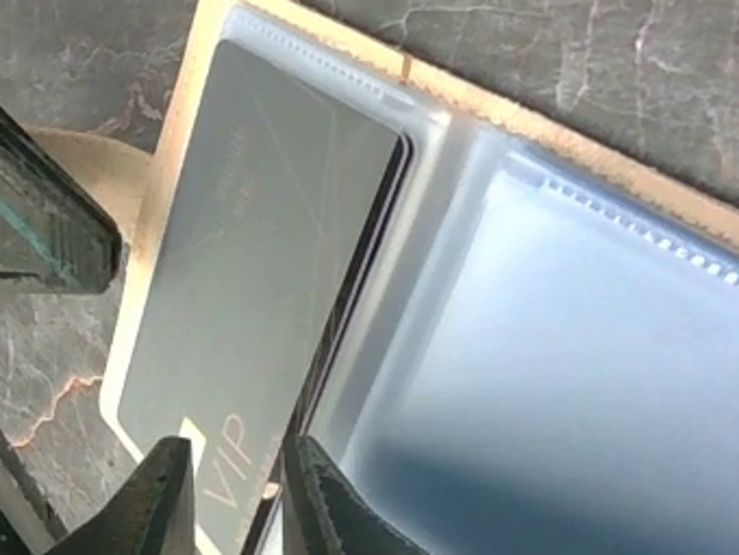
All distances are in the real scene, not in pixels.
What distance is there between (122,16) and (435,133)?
104 mm

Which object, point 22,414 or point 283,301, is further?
point 22,414

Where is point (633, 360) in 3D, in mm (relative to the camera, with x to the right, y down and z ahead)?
(32, 10, 120)

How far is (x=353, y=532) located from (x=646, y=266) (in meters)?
0.050

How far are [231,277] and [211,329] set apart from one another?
0.039 ft

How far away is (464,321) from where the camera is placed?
0.444 feet

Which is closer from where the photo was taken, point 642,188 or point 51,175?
point 642,188

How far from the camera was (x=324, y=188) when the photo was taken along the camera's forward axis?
0.154 meters

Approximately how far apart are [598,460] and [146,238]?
111 millimetres

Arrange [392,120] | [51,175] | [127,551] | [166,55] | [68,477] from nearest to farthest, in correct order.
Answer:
[127,551], [392,120], [51,175], [166,55], [68,477]

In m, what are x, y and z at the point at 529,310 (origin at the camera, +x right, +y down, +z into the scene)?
(0.021, 0.005, 0.129)

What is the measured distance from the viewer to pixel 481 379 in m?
0.134

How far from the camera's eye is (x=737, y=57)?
0.395ft

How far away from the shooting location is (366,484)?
0.488 feet

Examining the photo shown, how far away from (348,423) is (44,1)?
152mm

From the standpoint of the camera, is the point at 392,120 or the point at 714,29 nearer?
the point at 714,29

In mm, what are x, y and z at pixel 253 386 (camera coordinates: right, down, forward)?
(-21, 20, 168)

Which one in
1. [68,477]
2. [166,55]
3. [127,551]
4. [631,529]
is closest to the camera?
[127,551]

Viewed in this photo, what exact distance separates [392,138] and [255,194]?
0.033 metres

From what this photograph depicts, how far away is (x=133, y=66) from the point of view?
0.688ft

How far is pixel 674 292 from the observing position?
0.118 metres

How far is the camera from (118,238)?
18.2 centimetres

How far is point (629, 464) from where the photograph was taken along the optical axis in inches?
4.72
